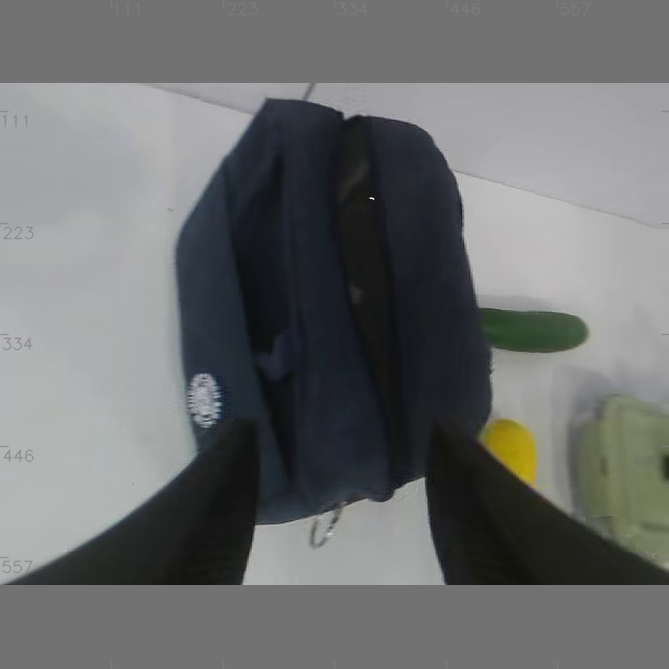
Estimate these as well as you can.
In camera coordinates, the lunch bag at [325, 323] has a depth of 252 mm.
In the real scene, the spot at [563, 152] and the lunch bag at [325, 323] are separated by 454 mm, point to point.
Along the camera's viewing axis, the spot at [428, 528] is 389 mm out.
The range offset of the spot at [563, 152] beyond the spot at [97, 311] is 236 mm.
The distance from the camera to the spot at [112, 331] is 339 mm.
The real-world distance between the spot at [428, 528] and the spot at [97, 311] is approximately 282 mm.
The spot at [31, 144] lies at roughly 362 mm from the camera.
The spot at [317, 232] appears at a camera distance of 271 mm.
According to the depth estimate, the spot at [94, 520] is 296 mm from the camera.
